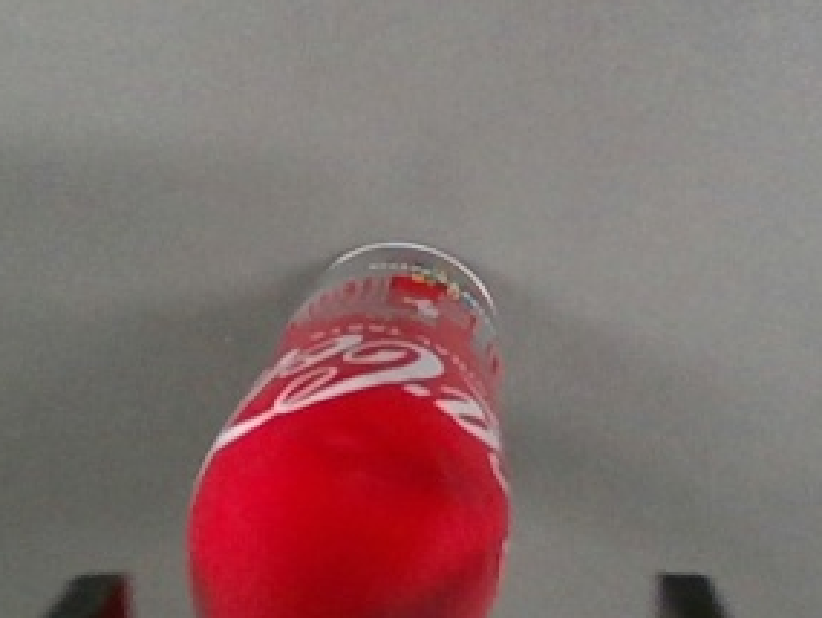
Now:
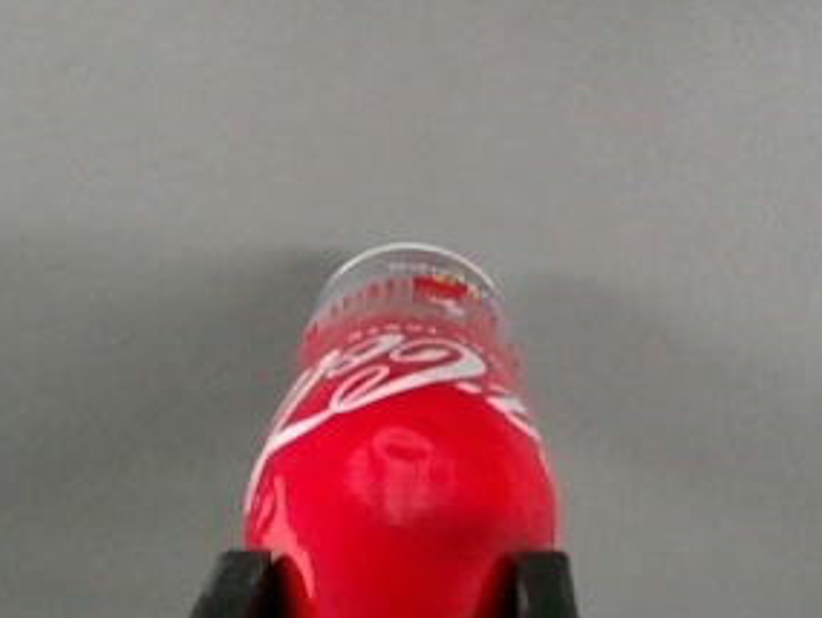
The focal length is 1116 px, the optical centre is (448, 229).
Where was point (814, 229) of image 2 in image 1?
[784, 246]
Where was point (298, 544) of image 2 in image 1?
moved
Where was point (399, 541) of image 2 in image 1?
moved
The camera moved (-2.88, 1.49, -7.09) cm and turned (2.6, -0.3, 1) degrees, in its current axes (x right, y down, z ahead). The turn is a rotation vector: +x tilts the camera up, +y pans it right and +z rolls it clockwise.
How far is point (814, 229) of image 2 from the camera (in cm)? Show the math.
Match in image 1: (784, 246)
Lens distortion: small
Corrected for the turn = (784, 246) rotated by (-2.6, 0.3, -1) degrees = (792, 291)
Disparity in y = 291 - 229 = 62 px
Pixels from centre = 291 - 229 = 62 px
Depth = (focal length * move down - pixels from centre * move ahead) / disparity = (1116 * 1.49 - 62 * (-7.09)) / 62 = (1662.84 - (-439.58)) / 62 = 2102.42 / 62 = 33.9 cm
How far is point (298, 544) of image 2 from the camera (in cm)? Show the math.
Match in image 1: it moved, so can't triangulate
Depth by eye ~ 14.5 cm
